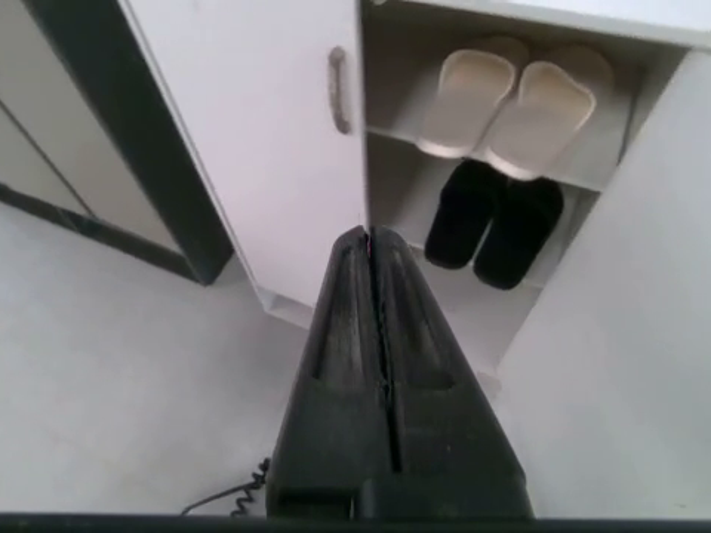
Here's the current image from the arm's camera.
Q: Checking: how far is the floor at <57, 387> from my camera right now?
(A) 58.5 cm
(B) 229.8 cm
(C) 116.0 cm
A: C
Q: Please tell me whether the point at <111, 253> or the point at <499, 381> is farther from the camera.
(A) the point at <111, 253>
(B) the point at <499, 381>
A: A
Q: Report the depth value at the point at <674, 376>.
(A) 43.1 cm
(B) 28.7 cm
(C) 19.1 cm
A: A
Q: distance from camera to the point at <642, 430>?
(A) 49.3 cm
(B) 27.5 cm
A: A
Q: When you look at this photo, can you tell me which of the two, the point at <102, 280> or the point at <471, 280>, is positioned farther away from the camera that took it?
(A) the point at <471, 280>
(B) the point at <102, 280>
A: B
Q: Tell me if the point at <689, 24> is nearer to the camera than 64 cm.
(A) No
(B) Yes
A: B
